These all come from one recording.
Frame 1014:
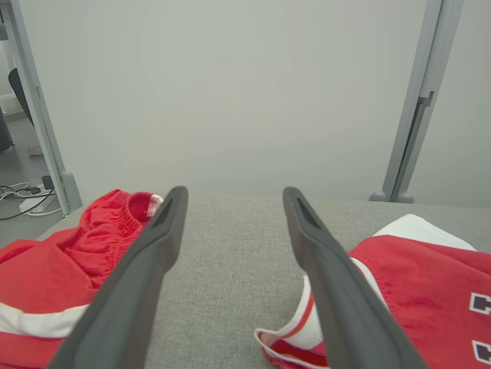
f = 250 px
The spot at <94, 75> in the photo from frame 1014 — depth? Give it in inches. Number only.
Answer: 25.8
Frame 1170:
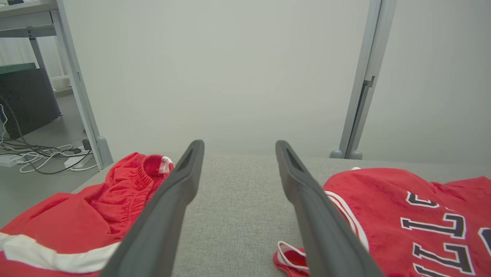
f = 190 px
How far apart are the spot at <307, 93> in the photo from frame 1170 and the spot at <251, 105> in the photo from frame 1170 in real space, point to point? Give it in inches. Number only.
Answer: 7.5
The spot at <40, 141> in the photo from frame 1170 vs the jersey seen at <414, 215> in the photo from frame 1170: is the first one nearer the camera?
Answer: no
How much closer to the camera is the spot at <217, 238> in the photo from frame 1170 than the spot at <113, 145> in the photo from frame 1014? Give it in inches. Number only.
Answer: 20.5
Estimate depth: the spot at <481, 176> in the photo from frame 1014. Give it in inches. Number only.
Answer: 24.6
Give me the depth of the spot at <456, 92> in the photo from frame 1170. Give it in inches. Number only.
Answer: 22.0
